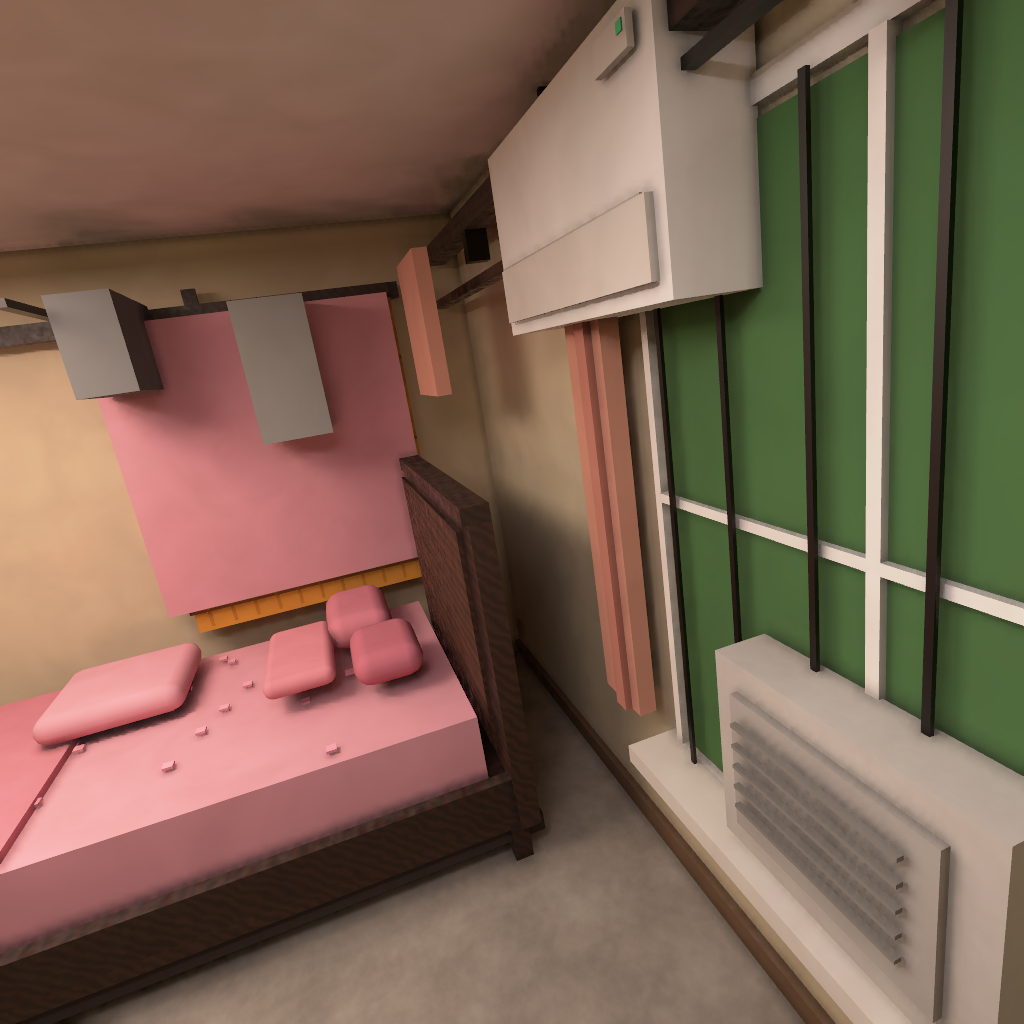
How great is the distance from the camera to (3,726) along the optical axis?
101.31 inches

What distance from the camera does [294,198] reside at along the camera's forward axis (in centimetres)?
251.0

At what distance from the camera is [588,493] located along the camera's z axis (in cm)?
194.4

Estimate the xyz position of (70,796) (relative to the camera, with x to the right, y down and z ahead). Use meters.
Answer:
(-1.537, 0.991, 2.075)

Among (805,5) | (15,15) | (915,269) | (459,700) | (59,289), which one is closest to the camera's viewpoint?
(915,269)

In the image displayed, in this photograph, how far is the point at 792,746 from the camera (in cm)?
116.0

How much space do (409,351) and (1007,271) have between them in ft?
9.200

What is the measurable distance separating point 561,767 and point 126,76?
110.12 inches

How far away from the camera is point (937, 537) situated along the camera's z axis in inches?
36.21

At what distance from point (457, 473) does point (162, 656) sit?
5.675ft

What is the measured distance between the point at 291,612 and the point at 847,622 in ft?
9.489

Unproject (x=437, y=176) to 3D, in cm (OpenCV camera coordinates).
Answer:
(-31.4, -141.6, 251.4)

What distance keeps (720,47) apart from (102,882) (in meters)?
2.667

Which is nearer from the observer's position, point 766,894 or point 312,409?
point 766,894

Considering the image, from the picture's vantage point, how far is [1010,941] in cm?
84.6

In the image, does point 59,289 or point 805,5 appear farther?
point 59,289

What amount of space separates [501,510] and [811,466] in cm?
249.1

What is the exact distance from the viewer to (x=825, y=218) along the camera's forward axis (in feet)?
3.356

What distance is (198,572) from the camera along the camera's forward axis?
2923mm

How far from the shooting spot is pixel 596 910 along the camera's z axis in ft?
6.622

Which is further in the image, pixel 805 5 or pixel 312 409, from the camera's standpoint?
pixel 312 409

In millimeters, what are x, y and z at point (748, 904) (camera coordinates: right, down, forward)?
(721, 1197, 1817)

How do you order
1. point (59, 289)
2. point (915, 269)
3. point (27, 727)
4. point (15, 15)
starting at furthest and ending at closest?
point (59, 289) > point (27, 727) > point (15, 15) > point (915, 269)
